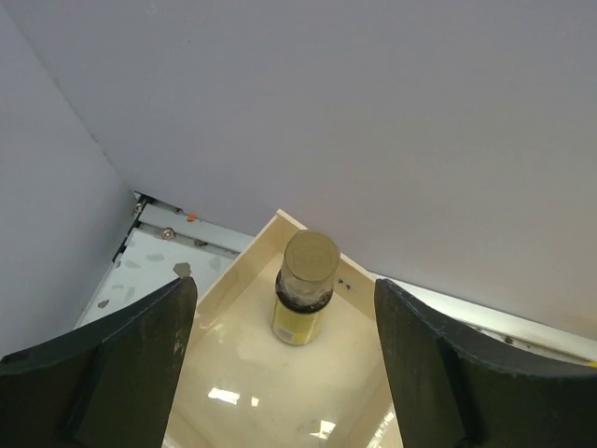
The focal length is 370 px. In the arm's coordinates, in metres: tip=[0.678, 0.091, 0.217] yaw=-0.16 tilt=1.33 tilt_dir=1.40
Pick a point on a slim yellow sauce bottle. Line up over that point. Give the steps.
Slim yellow sauce bottle: pixel (305, 277)
Where the gripper would land: (282, 357)
Error right in the image: about 0.011 m
Error up in the image: about 0.015 m
Image right, in the arm's axes = (cos(yaw), sin(yaw)) = (cos(-0.16), sin(-0.16)) = (0.987, -0.159)
Image up, in the arm's axes = (-sin(yaw), cos(yaw)) = (0.159, 0.987)
Move = error right * image right + error up * image up = 0.011 * (0.987, -0.159) + 0.015 * (0.159, 0.987) = (0.013, 0.013) m
Goal = tip + move = (0.678, 0.091) + (0.013, 0.013) = (0.691, 0.104) m
Distance to move = sqrt(0.013^2 + 0.013^2) = 0.018 m
Lined up before the move (within 0.02 m)? 0.018 < 0.02, so yes
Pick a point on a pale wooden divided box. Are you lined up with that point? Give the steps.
Pale wooden divided box: pixel (252, 389)
Where the gripper would land: (282, 357)
Error right in the image: about -0.024 m
Error up in the image: about -0.026 m
Image right, in the arm's axes = (cos(yaw), sin(yaw)) = (cos(-0.16), sin(-0.16)) = (0.987, -0.159)
Image up, in the arm's axes = (-sin(yaw), cos(yaw)) = (0.159, 0.987)
Move = error right * image right + error up * image up = -0.024 * (0.987, -0.159) + (-0.026) * (0.159, 0.987) = (-0.028, -0.022) m
Goal = tip + move = (0.678, 0.091) + (-0.028, -0.022) = (0.650, 0.069) m
Distance to move = sqrt((-0.028)^2 + (-0.022)^2) = 0.036 m
Lined up (within 0.02 m)? 0.036 >= 0.02, so no
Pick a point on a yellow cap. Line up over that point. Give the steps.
Yellow cap: pixel (312, 256)
Where the gripper would land: (282, 357)
Error right in the image: about 0.014 m
Error up in the image: about 0.027 m
Image right, in the arm's axes = (cos(yaw), sin(yaw)) = (cos(-0.16), sin(-0.16)) = (0.987, -0.159)
Image up, in the arm's axes = (-sin(yaw), cos(yaw)) = (0.159, 0.987)
Move = error right * image right + error up * image up = 0.014 * (0.987, -0.159) + 0.027 * (0.159, 0.987) = (0.018, 0.024) m
Goal = tip + move = (0.678, 0.091) + (0.018, 0.024) = (0.696, 0.115) m
Distance to move = sqrt(0.018^2 + 0.024^2) = 0.030 m
Lined up before the move (within 0.02 m)? 0.030 >= 0.02, so no
